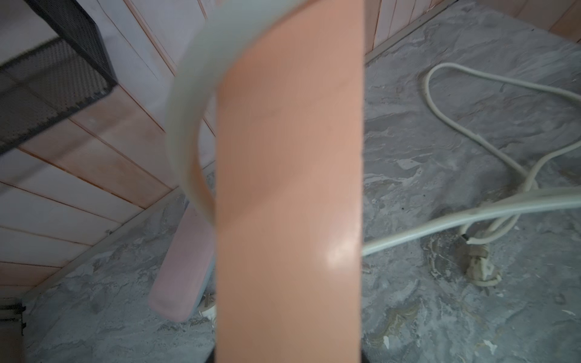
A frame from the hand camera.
range to the surface at (403, 349) ... 25 centimetres
the surface at (415, 348) camera range ... 25 centimetres
camera range to the surface at (81, 138) ... 25 centimetres
greater camera distance (the surface at (486, 339), the surface at (67, 236)) ... The surface at (67, 236)
camera-to-surface at (398, 285) distance ... 28 centimetres
the surface at (452, 332) distance from viewpoint ... 25 centimetres
